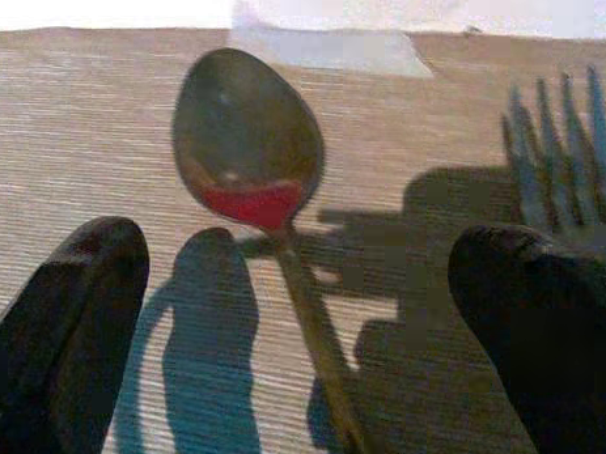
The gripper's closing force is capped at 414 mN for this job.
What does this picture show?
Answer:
Two dark gripper fingers reach over a wood-grain surface where a metal spoon with a red patch in its bowl lies to the left of a partly visible fork.
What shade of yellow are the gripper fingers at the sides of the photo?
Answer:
They're black, not yellow
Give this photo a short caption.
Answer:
Spoon and fork on a table
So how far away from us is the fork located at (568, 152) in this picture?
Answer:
14.7 centimeters
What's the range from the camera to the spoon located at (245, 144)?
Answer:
15.1 centimeters
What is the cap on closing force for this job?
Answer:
414 mN
